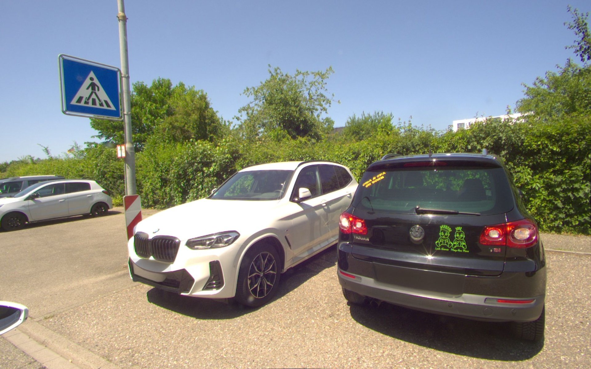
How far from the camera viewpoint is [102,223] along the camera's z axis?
983cm

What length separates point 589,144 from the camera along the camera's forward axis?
5938mm

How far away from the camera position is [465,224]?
226 centimetres

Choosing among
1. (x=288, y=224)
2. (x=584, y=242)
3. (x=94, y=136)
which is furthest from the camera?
(x=94, y=136)

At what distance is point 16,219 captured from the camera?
9.71 meters

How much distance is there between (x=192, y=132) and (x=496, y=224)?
16.1 meters

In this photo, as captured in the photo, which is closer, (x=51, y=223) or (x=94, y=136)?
(x=51, y=223)

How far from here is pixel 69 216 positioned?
10912mm

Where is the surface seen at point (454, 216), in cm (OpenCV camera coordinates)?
(126, 20, 240)

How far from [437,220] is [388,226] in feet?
1.23

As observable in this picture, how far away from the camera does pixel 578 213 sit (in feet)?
19.9

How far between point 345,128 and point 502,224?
27.4 m

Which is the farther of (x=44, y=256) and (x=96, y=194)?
(x=96, y=194)

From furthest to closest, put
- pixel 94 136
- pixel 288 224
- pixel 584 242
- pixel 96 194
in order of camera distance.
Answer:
pixel 94 136
pixel 96 194
pixel 584 242
pixel 288 224

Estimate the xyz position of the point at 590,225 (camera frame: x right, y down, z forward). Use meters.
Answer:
(5.84, 0.68, 6.00)

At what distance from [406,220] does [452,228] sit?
0.35 m

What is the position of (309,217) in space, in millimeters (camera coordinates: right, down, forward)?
(199, 383, 4375)

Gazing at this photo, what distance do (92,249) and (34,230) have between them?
4299 millimetres

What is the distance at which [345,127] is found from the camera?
28843mm

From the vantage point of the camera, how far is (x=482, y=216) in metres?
2.27

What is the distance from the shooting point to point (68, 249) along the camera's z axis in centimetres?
669

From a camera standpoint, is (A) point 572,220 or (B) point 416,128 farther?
(B) point 416,128

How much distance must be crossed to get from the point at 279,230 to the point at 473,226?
7.10 ft
